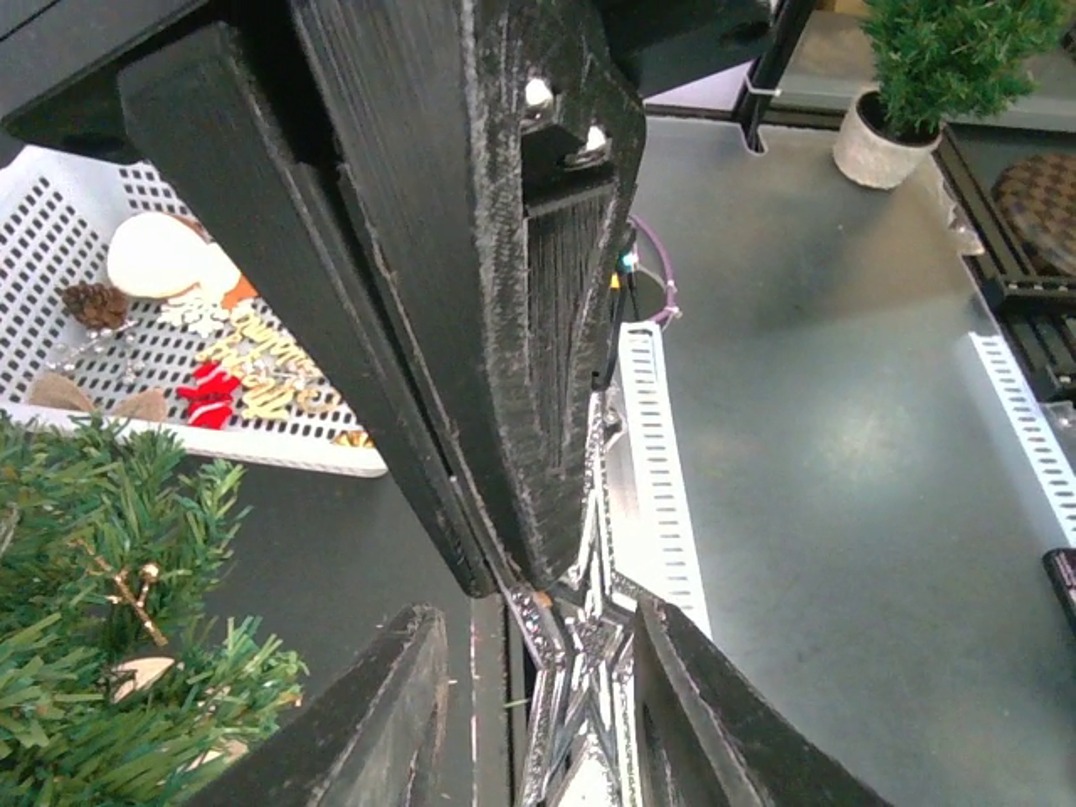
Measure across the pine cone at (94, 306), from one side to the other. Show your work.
Physical size ≈ 3.5 cm
Edges: (94, 284), (94, 328)
Apparent size = 328 - 284 = 44 px
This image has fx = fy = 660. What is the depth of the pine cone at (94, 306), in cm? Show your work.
Depth = focal length × physical size / apparent size = 660 × 3.5 / 44 = 52.5 cm
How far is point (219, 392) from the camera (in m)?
0.511
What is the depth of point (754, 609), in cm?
49.4
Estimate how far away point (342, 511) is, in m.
0.492
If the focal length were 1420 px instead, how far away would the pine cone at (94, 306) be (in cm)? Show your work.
Depth = focal length × physical size / apparent size = 1420 × 3.5 / 44 = 113.0 cm
